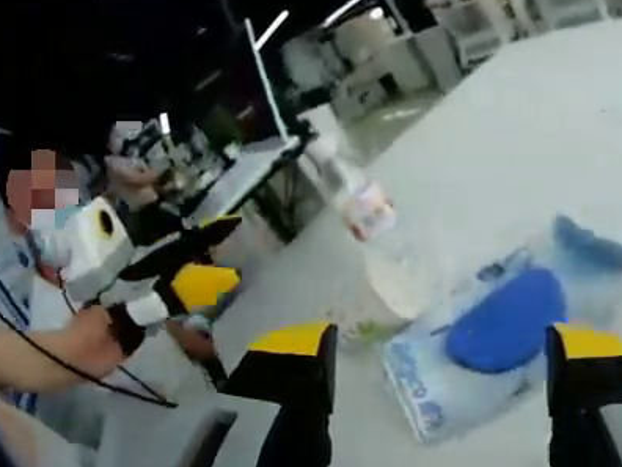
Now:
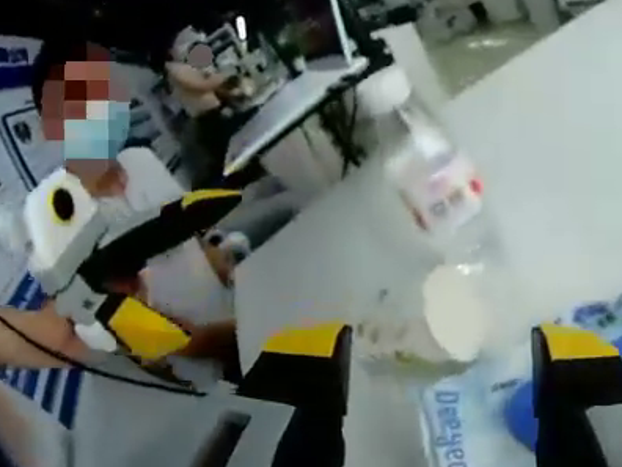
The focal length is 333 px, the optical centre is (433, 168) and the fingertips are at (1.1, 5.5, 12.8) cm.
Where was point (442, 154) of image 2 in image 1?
[364, 182]
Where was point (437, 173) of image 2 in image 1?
[363, 195]
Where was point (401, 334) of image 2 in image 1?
[360, 310]
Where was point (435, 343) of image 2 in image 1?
[391, 312]
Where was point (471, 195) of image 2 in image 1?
[389, 210]
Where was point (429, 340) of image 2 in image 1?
[385, 311]
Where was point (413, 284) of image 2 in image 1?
[363, 278]
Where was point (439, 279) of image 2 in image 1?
[381, 270]
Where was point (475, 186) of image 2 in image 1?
[390, 203]
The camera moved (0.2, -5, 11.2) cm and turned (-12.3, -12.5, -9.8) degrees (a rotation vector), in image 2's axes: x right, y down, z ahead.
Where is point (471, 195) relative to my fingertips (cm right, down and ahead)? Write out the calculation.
Same point in image 1: (389, 210)
Lens distortion: small
With the camera's turn undone = (389, 210) rotated by (12.3, 12.5, 9.8) degrees = (462, 136)
Parallax in y = 136 - 195 = -59 px
Pixels from centre = 136 - 168 = -32 px
Depth = (focal length * move down - pixels from centre * move ahead) / parallax = (333 * (-5) - (-32) * 11.2) / (-59) = (-1665 - (-358.4)) / (-59) = -1306.6 / (-59) = 22.1 cm
Right of the camera = (x - centre x) * depth / focal length = (471 - 433) * 22.1 / 333 = 2.5 cm
Down from the camera = (y - centre y) * depth / focal length = (195 - 168) * 22.1 / 333 = 1.8 cm
Offset = (right, down, depth) - fingertips = (2.5, 1.8, 22.1) - (1.1, 5.5, 12.8) = (1.4, -3.7, 9.3) cm
Would the fingertips close on that exact spot? no
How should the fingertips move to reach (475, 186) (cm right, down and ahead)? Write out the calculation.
Same point in image 1: (390, 203)
Lens distortion: small
With the camera's turn undone = (390, 203) rotated by (12.3, 12.5, 9.8) degrees = (464, 130)
Parallax in y = 130 - 186 = -56 px
Pixels from centre = 130 - 168 = -38 px
Depth = (focal length * move down - pixels from centre * move ahead) / parallax = (333 * (-5) - (-38) * 11.2) / (-56) = (-1665 - (-425.6)) / (-56) = -1239.4 / (-56) = 22.1 cm
Right of the camera = (x - centre x) * depth / focal length = (475 - 433) * 22.1 / 333 = 2.8 cm
Down from the camera = (y - centre y) * depth / focal length = (186 - 168) * 22.1 / 333 = 1.2 cm
Offset = (right, down, depth) - fingertips = (2.8, 1.2, 22.1) - (1.1, 5.5, 12.8) = (1.7, -4.3, 9.3) cm
Would the fingertips close on that exact spot? no
